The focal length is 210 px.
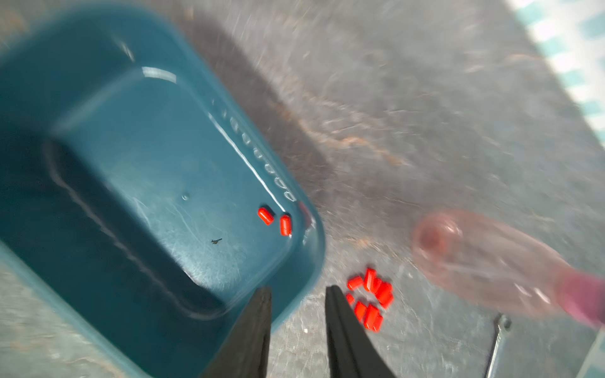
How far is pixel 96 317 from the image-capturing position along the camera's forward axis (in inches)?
5.58

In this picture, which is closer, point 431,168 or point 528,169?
point 431,168

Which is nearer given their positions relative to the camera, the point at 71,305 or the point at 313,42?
the point at 71,305

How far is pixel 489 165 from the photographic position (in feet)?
0.959

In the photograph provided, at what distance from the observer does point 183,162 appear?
8.06 inches

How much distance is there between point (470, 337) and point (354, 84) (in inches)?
13.73

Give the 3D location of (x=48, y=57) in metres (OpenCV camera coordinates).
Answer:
(-0.175, -0.082, 0.148)

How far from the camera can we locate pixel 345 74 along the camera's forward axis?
245 millimetres

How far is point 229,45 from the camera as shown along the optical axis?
217 mm

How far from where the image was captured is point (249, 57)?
8.72 inches

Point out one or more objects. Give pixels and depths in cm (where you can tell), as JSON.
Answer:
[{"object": "pink spray bottle", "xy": [484, 261]}, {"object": "wrench", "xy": [498, 343], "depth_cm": 29.3}]

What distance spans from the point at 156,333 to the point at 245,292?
0.251ft

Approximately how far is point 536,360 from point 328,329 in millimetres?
457

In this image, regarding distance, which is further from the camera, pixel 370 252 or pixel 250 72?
pixel 370 252

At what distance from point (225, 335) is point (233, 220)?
9.6 cm

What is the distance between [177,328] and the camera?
7.34 inches

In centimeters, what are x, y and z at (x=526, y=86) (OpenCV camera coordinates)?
(33.3, -13.1, 30.8)

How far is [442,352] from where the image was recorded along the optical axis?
276 millimetres
